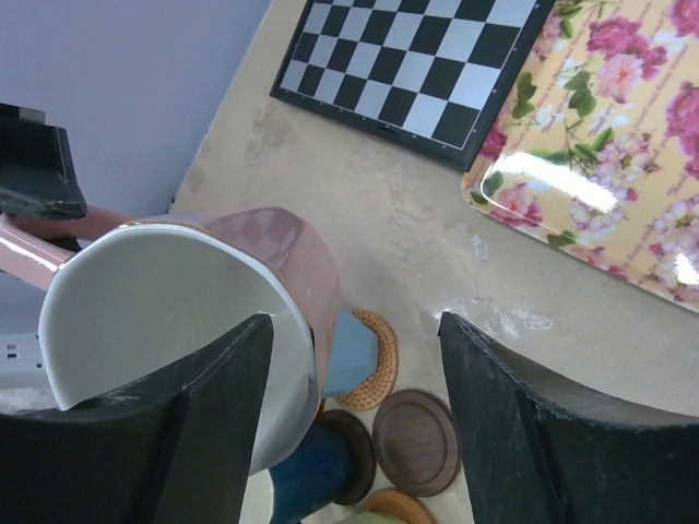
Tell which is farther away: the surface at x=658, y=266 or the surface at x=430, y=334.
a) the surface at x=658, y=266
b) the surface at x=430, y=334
b)
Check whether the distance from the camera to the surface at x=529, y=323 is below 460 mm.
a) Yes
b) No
a)
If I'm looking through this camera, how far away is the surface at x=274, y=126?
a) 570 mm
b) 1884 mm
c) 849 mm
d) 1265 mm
a)
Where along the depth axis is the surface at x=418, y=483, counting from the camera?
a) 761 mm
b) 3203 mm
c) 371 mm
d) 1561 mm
c)
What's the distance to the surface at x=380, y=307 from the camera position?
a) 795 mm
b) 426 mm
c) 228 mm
b)
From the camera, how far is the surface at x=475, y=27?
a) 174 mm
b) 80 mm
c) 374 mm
c)
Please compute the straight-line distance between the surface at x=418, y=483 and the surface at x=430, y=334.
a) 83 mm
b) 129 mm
b)
